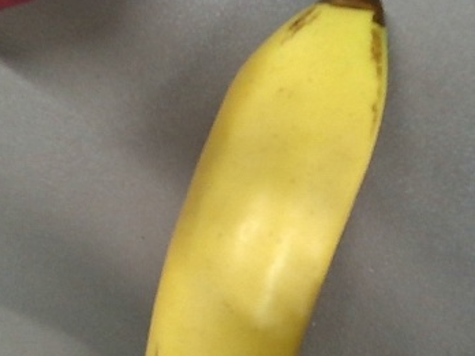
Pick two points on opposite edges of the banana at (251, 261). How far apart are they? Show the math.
Real size ~ 3.4 cm
Edges: (172, 239), (321, 282)
Size in pixels = sqrt((321 - 172)**2 + (282 - 239)**2) = 155 px
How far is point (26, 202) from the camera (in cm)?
15.5
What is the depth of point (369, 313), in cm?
15.9
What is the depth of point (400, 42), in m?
0.130
